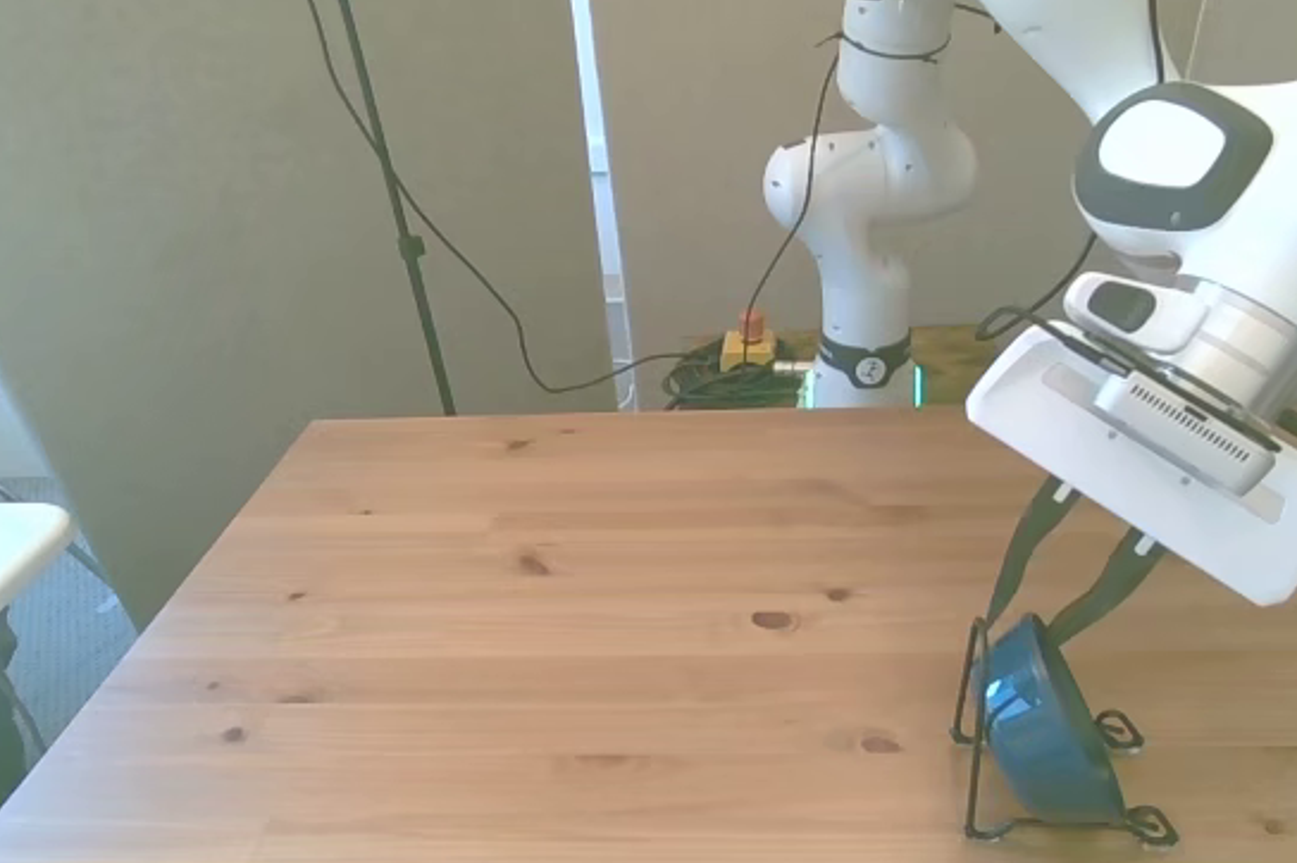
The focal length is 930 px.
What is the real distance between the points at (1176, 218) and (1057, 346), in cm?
8.7
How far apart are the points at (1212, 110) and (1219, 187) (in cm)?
4.3
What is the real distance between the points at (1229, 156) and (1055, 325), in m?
0.116
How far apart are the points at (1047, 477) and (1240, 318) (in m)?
0.126
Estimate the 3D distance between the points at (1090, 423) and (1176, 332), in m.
0.064
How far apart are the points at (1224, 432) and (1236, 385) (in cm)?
3.1
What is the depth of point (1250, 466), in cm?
48.6
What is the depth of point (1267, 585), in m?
0.486
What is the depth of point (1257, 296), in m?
0.458
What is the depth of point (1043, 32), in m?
0.642
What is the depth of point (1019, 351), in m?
0.514
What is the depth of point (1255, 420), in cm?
47.4
